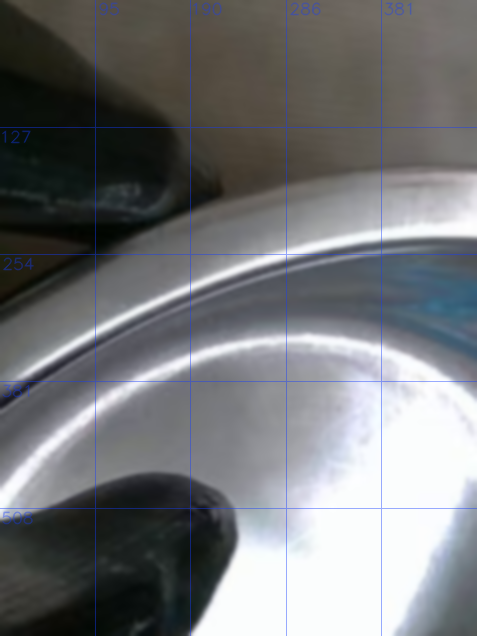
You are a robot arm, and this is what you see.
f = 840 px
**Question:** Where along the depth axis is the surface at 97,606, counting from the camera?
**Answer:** 3 inches

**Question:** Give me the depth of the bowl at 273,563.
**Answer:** 6 inches

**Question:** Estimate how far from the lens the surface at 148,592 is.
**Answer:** 3 inches

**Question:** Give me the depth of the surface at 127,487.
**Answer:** 4 inches

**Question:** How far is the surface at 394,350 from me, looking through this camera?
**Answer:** 5 inches

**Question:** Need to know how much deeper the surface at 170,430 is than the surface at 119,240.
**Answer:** 2 inches

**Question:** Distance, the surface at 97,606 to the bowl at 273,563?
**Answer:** 3 inches

